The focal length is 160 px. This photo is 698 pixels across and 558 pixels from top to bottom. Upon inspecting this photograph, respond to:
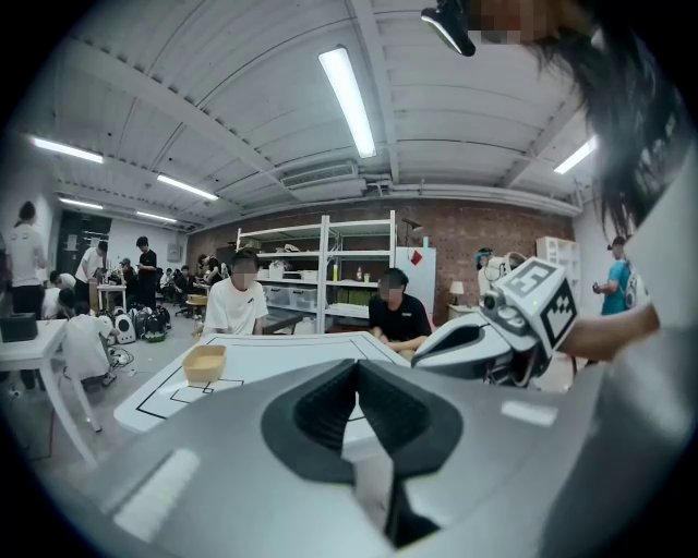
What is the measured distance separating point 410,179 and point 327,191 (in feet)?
5.11

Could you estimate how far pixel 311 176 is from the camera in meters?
2.48

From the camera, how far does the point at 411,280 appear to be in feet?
7.04

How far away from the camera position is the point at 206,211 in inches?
152.47

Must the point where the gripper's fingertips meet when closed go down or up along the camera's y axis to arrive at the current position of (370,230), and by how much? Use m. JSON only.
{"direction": "up", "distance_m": 0.834}

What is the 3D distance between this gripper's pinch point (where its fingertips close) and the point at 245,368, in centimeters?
54.2

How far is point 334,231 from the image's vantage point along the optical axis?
277.4cm

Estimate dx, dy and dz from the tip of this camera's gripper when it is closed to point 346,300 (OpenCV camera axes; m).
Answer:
(-0.107, 0.313, 2.603)

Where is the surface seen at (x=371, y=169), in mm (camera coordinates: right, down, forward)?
(329, -1886, 2540)

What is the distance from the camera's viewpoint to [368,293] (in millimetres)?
2568

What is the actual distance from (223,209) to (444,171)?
5.57 m

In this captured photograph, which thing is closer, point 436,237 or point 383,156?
point 383,156

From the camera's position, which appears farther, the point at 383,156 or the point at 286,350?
the point at 383,156

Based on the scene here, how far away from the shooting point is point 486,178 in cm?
224.5

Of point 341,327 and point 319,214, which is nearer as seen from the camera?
point 341,327

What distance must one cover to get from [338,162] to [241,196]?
264.4 centimetres

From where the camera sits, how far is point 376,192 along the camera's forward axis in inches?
111.16

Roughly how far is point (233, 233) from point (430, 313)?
5121mm

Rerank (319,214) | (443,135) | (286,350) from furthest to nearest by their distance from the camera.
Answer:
(319,214), (443,135), (286,350)

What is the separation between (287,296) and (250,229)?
2.61m

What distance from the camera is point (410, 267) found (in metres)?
2.15

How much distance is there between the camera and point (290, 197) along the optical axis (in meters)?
3.48

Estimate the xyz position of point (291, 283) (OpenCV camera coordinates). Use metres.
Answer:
(-1.053, 0.098, 2.772)

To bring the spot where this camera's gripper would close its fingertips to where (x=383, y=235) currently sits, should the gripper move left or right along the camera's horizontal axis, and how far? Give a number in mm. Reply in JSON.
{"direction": "right", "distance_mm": 549}

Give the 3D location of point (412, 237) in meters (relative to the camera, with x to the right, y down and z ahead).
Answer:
(1.075, -0.735, 2.790)

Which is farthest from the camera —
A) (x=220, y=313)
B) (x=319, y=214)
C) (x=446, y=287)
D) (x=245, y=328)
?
(x=319, y=214)

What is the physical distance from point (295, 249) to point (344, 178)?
147.2cm
